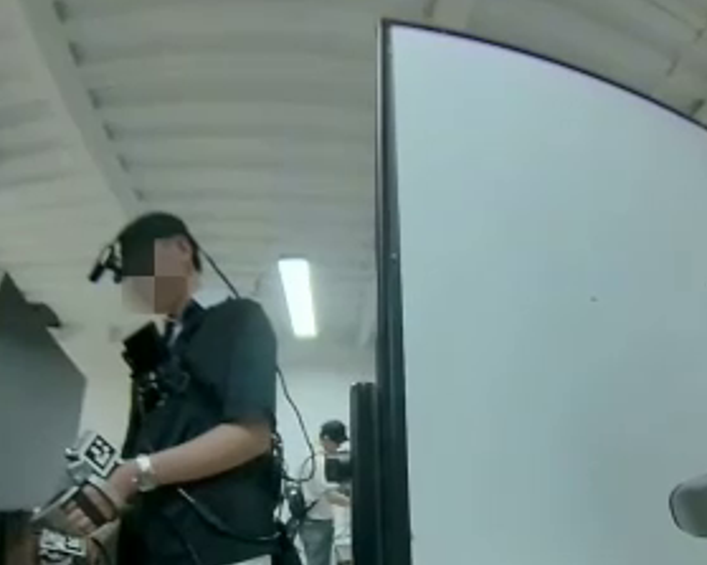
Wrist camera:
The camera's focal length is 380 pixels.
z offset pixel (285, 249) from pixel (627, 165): 3.203 metres
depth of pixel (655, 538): 0.212 metres
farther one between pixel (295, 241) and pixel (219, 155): pixel (295, 241)
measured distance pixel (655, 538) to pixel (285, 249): 3.632 metres
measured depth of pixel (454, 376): 0.284 metres
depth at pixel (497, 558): 0.207 metres
